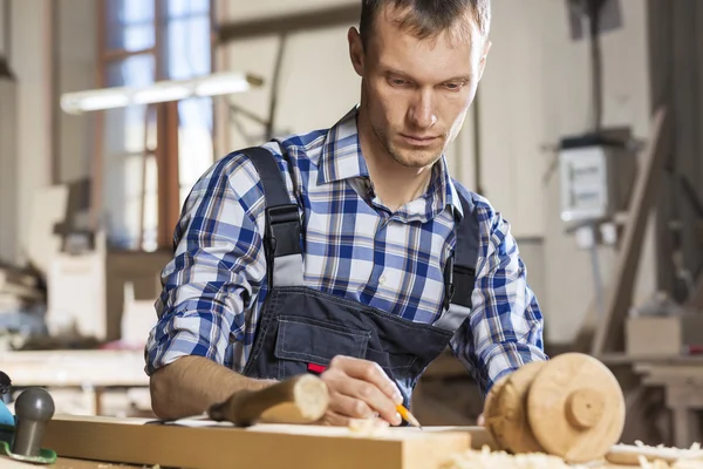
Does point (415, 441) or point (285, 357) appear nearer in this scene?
point (415, 441)

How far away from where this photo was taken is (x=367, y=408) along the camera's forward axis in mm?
1328

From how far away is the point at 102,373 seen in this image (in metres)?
5.29

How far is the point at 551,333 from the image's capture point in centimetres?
665

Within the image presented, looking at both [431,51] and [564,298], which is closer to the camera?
[431,51]

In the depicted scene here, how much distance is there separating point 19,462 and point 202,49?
7.29 metres

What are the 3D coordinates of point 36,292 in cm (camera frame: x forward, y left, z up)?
(838, 256, -47)

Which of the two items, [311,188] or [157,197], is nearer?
[311,188]

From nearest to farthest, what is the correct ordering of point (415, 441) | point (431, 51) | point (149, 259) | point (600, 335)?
point (415, 441)
point (431, 51)
point (600, 335)
point (149, 259)

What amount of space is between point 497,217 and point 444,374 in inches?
171

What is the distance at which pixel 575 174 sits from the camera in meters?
6.36

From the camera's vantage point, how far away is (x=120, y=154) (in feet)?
28.1

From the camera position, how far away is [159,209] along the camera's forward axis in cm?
831

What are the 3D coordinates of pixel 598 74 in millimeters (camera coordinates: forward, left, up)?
(6395, -1530, 992)

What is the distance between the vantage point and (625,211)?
20.5 ft

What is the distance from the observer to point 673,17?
20.8 ft

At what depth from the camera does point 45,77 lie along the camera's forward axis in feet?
28.6

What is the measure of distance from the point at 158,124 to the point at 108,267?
1.23 metres

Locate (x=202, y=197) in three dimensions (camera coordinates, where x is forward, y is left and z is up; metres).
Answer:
(1.85, 0.27, 0.07)

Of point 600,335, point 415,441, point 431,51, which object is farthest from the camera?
point 600,335

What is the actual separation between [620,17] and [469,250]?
4.75 meters

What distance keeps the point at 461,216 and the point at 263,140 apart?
238 inches

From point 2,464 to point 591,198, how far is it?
5450mm
